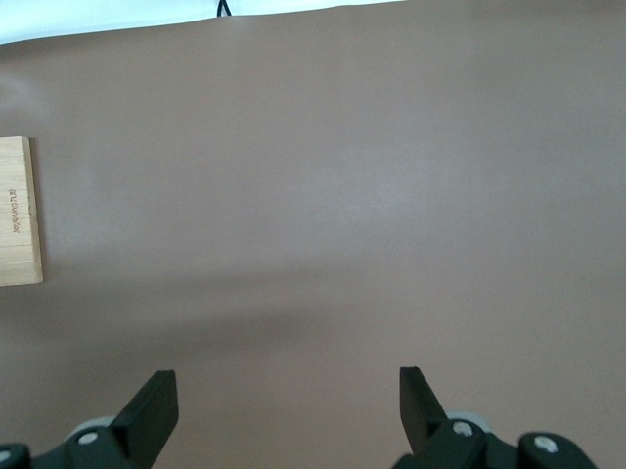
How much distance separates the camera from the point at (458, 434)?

4.0 inches

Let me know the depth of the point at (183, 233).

24.2 inches

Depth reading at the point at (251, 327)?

24.1 inches

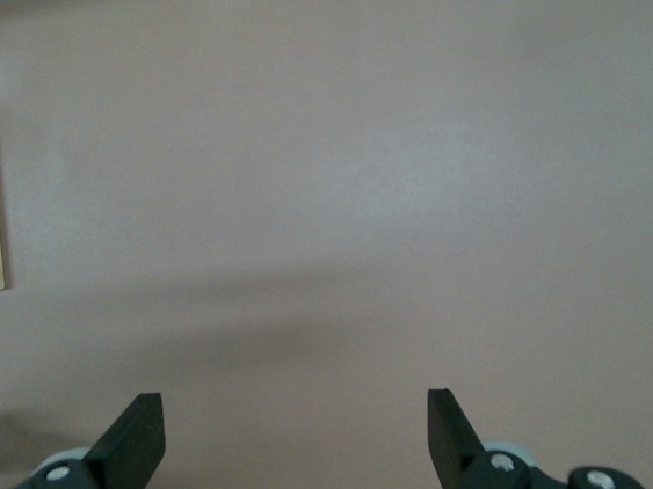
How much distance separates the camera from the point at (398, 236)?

23.8 inches

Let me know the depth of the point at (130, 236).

24.3 inches

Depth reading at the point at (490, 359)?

23.9 inches

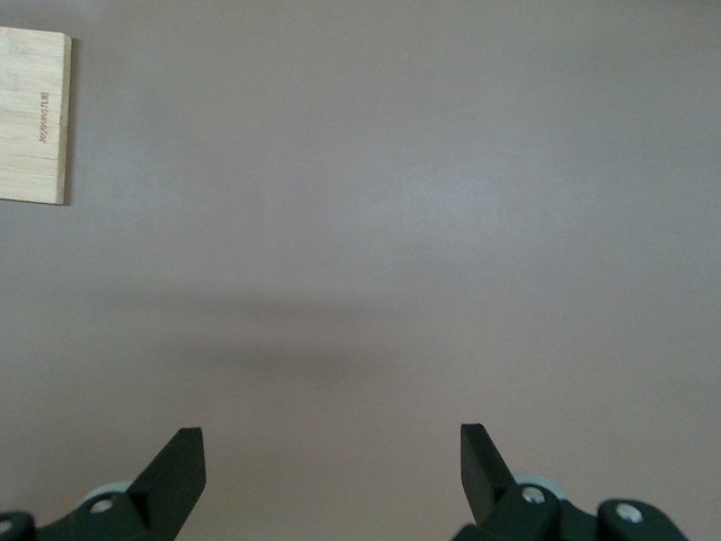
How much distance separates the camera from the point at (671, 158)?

23.7 inches

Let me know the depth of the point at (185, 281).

25.2 inches

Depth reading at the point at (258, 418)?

25.5 inches

